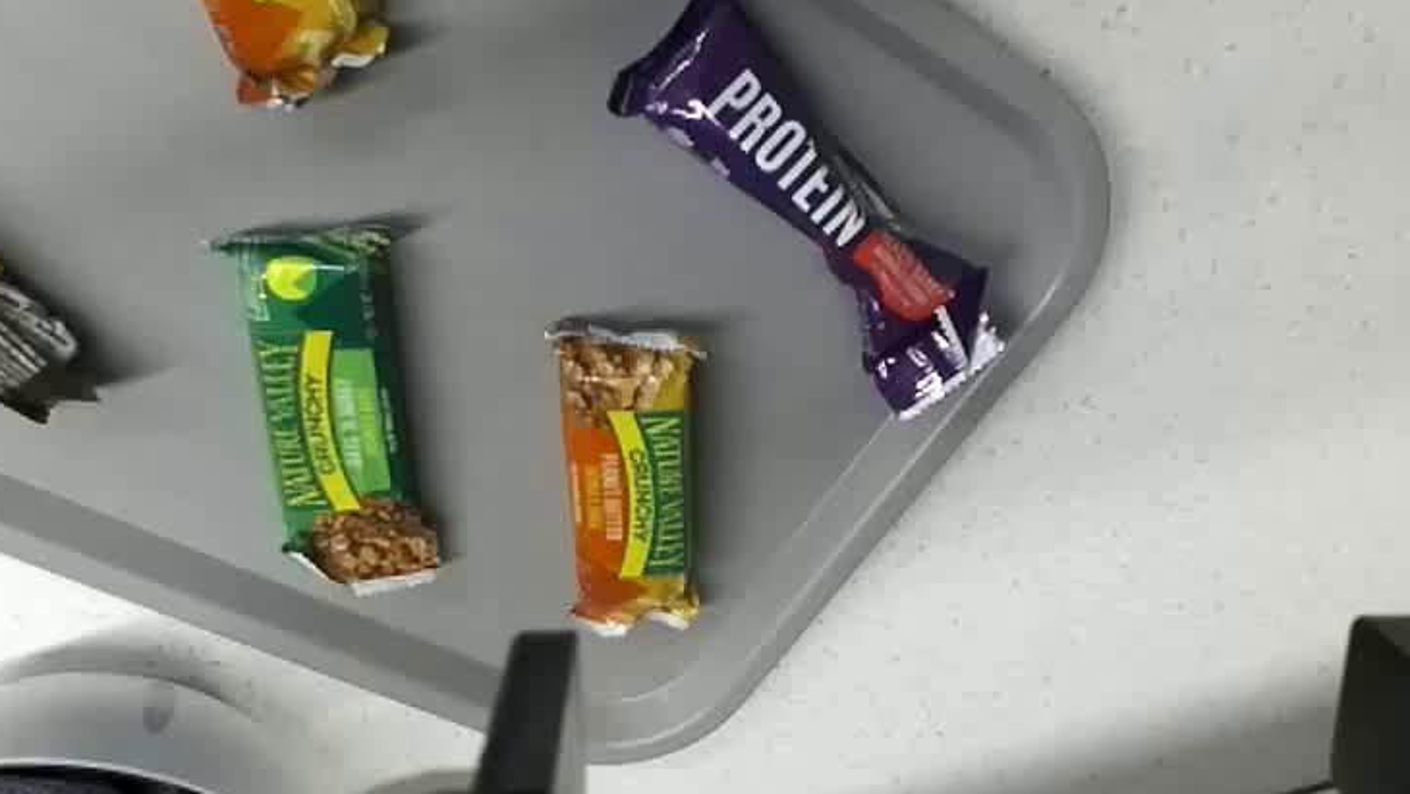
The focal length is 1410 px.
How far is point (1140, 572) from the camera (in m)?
0.553
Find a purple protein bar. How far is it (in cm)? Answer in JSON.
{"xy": [713, 89], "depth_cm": 40.1}
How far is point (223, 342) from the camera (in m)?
0.449
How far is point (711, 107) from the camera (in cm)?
40.2
